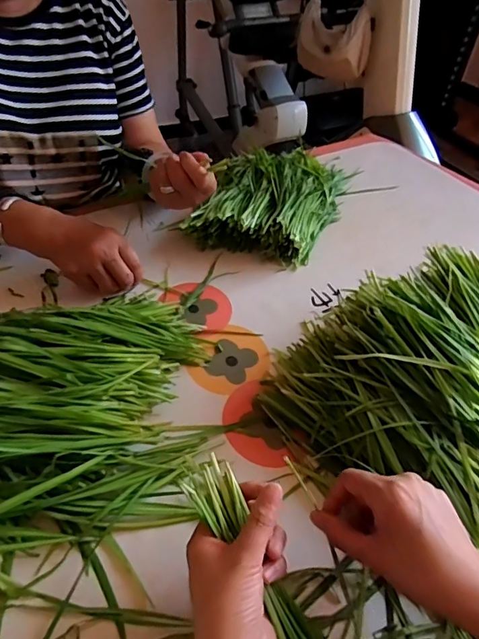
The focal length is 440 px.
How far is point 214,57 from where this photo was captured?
7.113ft

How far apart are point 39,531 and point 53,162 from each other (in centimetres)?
52.7

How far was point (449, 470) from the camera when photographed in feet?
1.183

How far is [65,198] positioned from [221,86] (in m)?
1.829

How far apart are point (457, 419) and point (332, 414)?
105 mm

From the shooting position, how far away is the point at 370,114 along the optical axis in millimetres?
1341

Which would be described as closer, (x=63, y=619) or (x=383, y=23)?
(x=63, y=619)

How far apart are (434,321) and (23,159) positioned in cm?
59.7

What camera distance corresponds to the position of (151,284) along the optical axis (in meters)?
0.593

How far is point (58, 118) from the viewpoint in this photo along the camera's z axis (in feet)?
2.221

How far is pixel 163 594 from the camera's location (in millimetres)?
345

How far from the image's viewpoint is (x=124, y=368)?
450 millimetres

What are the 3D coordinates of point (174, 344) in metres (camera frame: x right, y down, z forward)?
(-0.073, 0.027, 0.497)

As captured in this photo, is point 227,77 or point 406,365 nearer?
point 406,365

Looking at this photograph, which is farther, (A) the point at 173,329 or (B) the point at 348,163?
(B) the point at 348,163

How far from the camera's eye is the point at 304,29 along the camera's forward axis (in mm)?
1229

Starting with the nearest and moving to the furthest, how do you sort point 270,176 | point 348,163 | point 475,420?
point 475,420, point 270,176, point 348,163

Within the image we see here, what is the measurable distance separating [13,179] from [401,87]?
1.076 meters

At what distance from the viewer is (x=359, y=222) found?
2.356 ft

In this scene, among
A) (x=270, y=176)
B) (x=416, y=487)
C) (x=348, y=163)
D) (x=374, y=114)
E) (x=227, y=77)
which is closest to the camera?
(x=416, y=487)

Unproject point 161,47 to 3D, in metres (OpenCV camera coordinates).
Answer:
(-0.388, -1.348, 2.204)

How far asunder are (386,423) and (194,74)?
2315 millimetres

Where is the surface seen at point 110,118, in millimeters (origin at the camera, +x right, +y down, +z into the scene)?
(-207, -324, 715)
